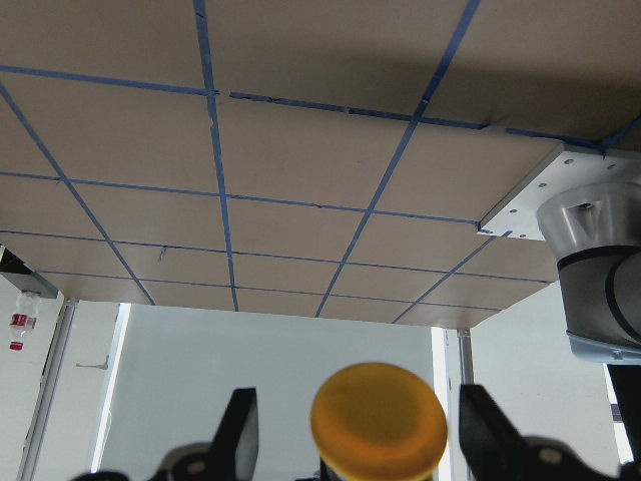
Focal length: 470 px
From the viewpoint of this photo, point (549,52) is 45.2 cm away.
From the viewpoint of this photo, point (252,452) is 14.2 cm away.
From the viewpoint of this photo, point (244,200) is 75.4 cm away.
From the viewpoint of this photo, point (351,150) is 61.6 cm away.
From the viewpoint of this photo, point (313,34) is 44.4 cm away.
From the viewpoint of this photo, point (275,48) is 46.1 cm away.
